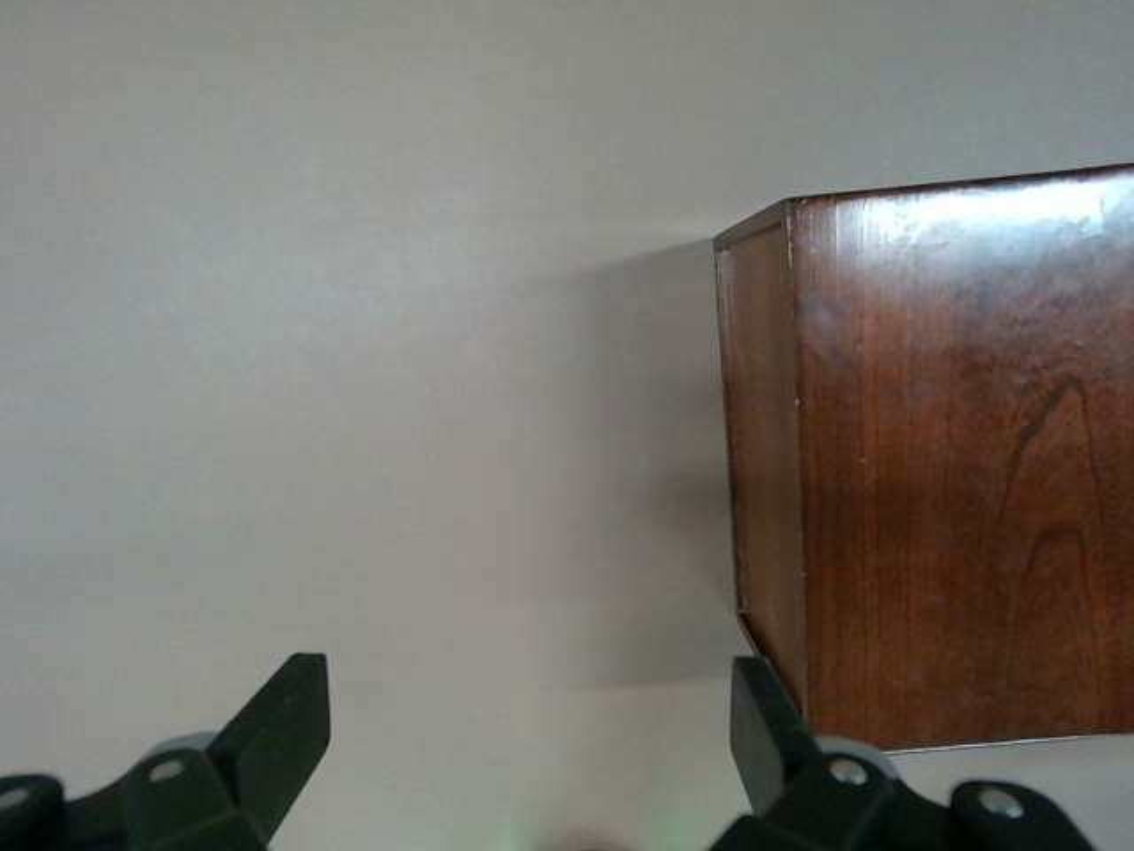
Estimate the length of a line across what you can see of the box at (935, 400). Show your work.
True size ≈ 33.8 cm
Edge pixels: (922, 186), (956, 744)
Size in the image = √((956 − 922)² + (744 − 186)²) = 559 px
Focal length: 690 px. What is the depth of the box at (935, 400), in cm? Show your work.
Distance from the camera = focal length × true size ÷ size in the image = 690 × 33.8 ÷ 559 = 41.7 cm
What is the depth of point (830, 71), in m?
0.56
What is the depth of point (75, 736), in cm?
66.5
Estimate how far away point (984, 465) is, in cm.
39.6
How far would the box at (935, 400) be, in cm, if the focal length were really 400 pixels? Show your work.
Distance from the camera = focal length × true size ÷ size in the image = 400 × 33.8 ÷ 559 = 24.2 cm
